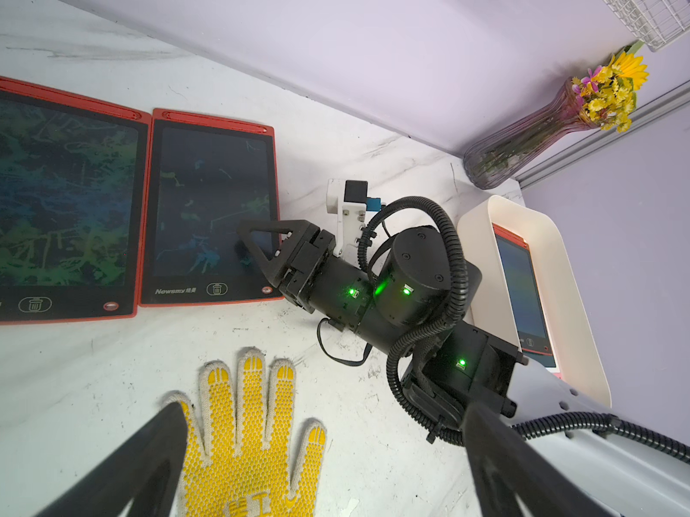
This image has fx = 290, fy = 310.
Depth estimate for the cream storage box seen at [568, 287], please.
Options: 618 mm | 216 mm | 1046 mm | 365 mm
618 mm
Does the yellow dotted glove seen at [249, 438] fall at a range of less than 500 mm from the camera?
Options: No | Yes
Yes
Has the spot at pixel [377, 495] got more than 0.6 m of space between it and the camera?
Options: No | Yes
No
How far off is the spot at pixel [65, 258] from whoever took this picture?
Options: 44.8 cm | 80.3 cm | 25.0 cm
25.0 cm
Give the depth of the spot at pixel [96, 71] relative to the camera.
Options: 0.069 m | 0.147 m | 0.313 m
0.313 m
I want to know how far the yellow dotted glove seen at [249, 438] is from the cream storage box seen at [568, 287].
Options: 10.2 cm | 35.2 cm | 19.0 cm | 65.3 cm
65.3 cm
